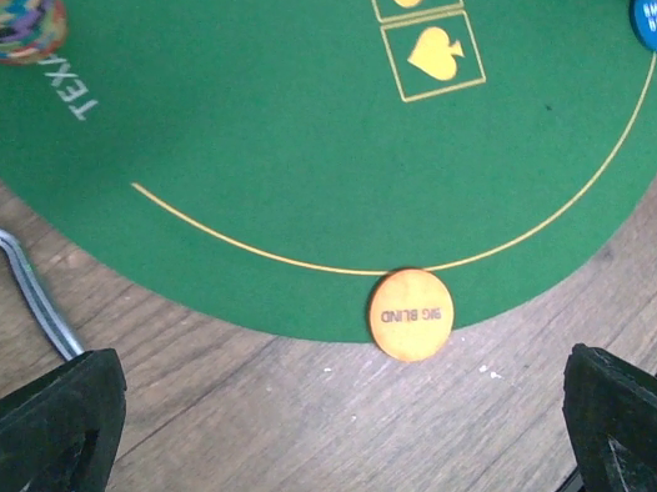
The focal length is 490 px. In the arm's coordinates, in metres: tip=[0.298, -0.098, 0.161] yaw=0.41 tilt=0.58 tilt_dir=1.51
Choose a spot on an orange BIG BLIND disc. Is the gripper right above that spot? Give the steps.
Orange BIG BLIND disc: pixel (410, 315)
Spot straight below the gripper: (255, 295)
Gap right in the image ≈ 0.080 m
Gap up in the image ≈ -0.013 m
Image right, in the arm's axes = (cos(yaw), sin(yaw)) = (cos(0.41), sin(0.41)) = (0.917, 0.399)
Image up, in the arm's axes = (-sin(yaw), cos(yaw)) = (-0.399, 0.917)
Move = gap right × image right + gap up × image up = 0.080 × (0.917, 0.399) + (-0.013) × (-0.399, 0.917) = (0.079, 0.020) m
Goal = tip + move = (0.298, -0.098) + (0.079, 0.020) = (0.377, -0.078) m
Distance to move = √(0.079² + 0.020²) = 0.081 m
Lined up (within 0.02 m)? 0.081 ≥ 0.02, so no
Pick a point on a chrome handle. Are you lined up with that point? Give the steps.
Chrome handle: pixel (35, 296)
Spot straight below the gripper: (255, 295)
Gap right in the image ≈ -0.094 m
Gap up in the image ≈ 0.004 m
Image right, in the arm's axes = (cos(yaw), sin(yaw)) = (cos(0.41), sin(0.41)) = (0.917, 0.399)
Image up, in the arm's axes = (-sin(yaw), cos(yaw)) = (-0.399, 0.917)
Move = gap right × image right + gap up × image up = -0.094 × (0.917, 0.399) + 0.004 × (-0.399, 0.917) = (-0.088, -0.034) m
Goal = tip + move = (0.298, -0.098) + (-0.088, -0.034) = (0.210, -0.132) m
Distance to move = √((-0.088)² + (-0.034)²) = 0.094 m
Lined up (within 0.02 m)? 0.094 ≥ 0.02, so no
